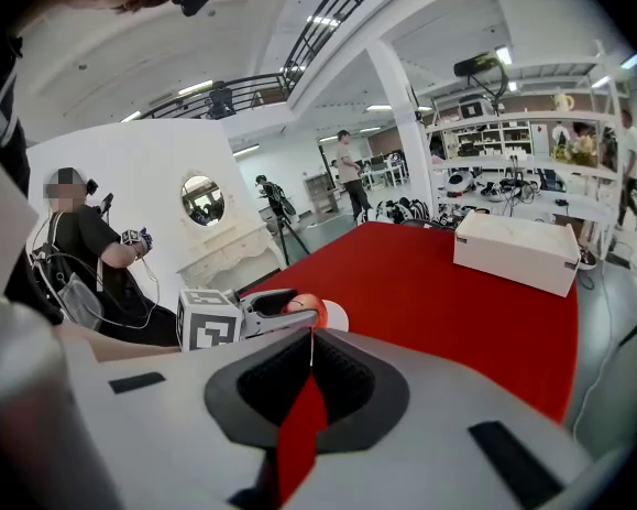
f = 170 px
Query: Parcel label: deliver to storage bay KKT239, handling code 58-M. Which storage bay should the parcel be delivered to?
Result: The parcel should be delivered to storage bay KKT239.
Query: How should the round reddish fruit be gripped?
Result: Gently, to avoid bruising it.
Query: Need depth of the apple seen at <301, 302> from the camera. Measure in m.
Result: approximately 0.3 m
Query: Point <352, 102> is it farther from camera than point <227, 274>? Yes or no?
Result: yes
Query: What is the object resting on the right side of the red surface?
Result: It is a white box.
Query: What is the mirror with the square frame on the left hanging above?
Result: The mirror is round or oval, not square; it's above a white console table.
Query: Does the camera see point <371, 251> at a greater distance than point <180, 143>? Yes or no?
Result: no
Query: Depth order question: does point <245, 252> come after point <279, 182> going away from the camera? Yes or no?
Result: no
